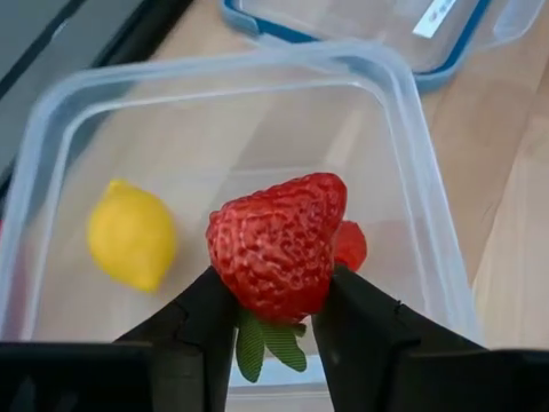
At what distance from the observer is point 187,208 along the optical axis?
0.691 ft

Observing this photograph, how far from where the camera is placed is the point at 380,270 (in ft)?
0.63

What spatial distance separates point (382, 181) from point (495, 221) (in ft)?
0.20

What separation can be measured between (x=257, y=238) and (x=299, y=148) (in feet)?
0.51

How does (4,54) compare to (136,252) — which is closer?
(136,252)

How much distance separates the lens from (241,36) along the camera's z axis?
0.26 meters

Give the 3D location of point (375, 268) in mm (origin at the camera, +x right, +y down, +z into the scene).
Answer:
(51, 32, 193)

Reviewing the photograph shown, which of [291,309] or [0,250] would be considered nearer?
[291,309]

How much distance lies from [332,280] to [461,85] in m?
0.20

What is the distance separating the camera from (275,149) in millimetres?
224

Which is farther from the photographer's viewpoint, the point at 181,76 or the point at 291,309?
the point at 181,76

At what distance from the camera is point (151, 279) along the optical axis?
16.5 cm

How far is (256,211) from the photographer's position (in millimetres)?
78

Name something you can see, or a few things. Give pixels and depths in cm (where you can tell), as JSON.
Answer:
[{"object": "red toy strawberry", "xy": [279, 243], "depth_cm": 7.4}, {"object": "yellow lemon", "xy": [134, 234], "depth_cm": 16.3}, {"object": "clear tupperware", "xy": [44, 172]}]

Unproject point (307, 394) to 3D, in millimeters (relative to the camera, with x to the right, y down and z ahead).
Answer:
(15, 87, 171)

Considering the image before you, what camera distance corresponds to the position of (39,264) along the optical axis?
0.15 metres

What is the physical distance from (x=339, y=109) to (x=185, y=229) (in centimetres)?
11.8

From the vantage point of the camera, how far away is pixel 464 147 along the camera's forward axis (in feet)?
0.72
